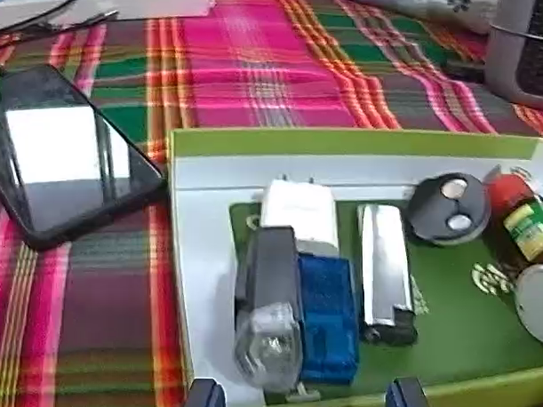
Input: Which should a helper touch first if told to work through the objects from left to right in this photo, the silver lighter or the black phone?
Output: the black phone
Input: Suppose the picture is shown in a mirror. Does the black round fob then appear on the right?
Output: no
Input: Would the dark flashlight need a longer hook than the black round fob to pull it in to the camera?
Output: no
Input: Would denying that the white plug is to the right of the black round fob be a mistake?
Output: no
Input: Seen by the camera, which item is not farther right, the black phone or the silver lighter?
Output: the black phone
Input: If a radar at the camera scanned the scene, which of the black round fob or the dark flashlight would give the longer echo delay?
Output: the black round fob
